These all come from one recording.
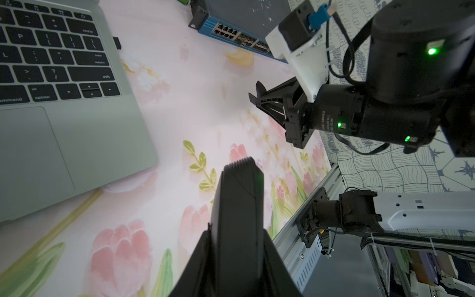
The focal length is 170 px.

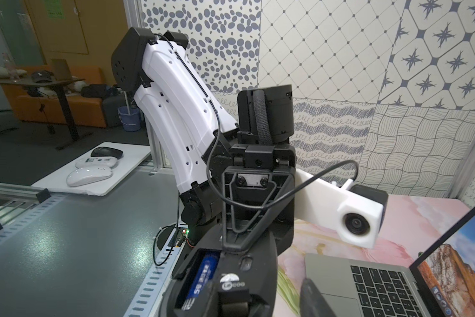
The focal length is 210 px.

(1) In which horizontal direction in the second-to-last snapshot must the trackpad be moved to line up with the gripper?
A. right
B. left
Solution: A
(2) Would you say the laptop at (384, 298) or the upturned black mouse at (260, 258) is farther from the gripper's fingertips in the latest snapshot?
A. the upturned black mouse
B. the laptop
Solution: B
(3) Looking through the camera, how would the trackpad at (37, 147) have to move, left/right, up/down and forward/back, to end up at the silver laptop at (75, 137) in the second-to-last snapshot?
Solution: 1.7 cm to the right; 1.0 cm up; 1.9 cm forward.
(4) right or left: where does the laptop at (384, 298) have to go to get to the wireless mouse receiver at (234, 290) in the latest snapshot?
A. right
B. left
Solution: B
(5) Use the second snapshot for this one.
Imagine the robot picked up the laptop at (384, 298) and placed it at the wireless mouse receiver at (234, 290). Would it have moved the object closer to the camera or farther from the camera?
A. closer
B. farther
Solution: A
